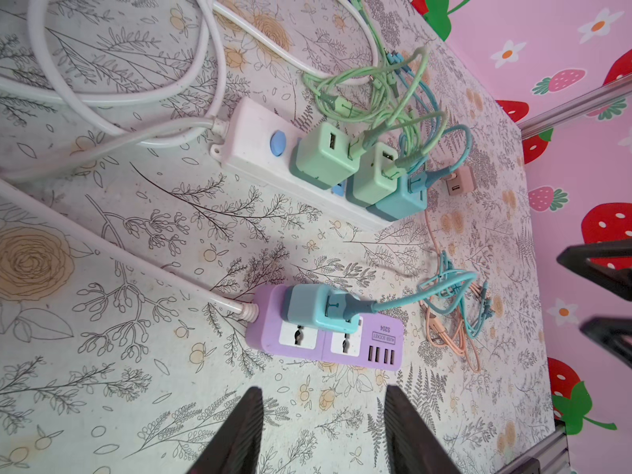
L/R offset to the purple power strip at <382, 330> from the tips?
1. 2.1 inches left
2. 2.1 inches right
2. 2.1 inches right
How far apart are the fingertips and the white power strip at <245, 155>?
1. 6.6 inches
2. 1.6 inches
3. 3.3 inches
1. 6.6 inches
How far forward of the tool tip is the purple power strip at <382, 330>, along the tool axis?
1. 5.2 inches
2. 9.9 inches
1. 5.2 inches
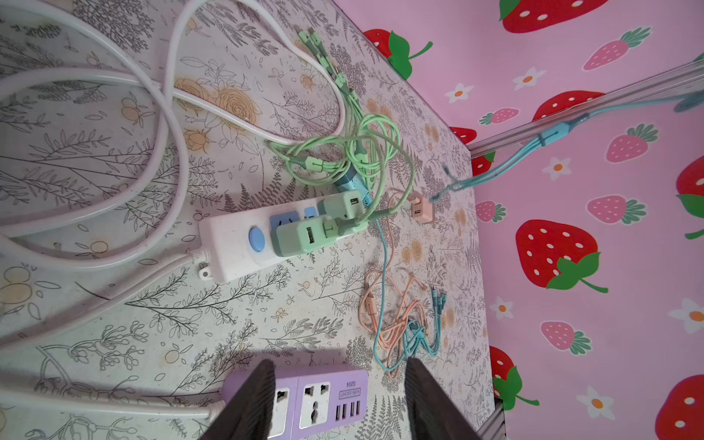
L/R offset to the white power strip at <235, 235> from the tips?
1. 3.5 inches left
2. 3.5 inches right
1. 3.5 inches left
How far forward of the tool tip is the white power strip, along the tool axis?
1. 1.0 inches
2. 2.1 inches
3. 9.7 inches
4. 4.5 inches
4. 4.5 inches
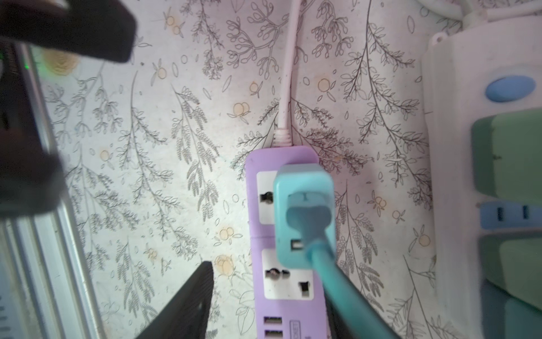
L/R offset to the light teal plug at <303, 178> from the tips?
0.6 inches right
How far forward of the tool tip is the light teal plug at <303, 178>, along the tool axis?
0.3 inches
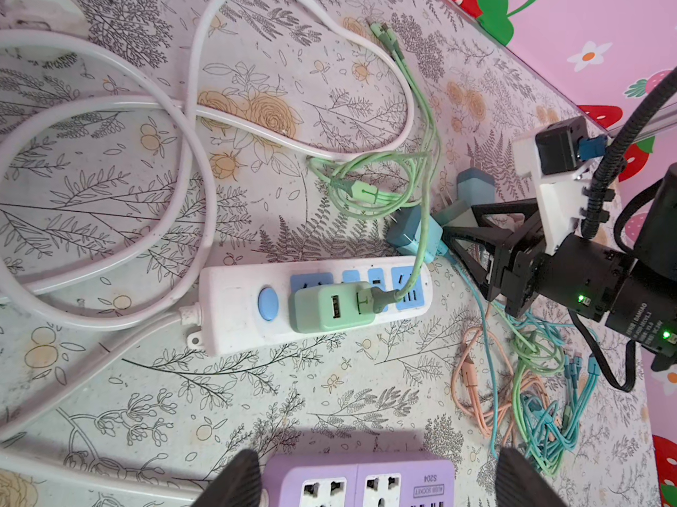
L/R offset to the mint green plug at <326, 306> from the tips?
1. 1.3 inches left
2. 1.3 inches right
1. 1.3 inches left
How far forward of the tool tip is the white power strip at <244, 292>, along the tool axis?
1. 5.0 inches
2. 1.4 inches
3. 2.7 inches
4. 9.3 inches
1. 5.0 inches
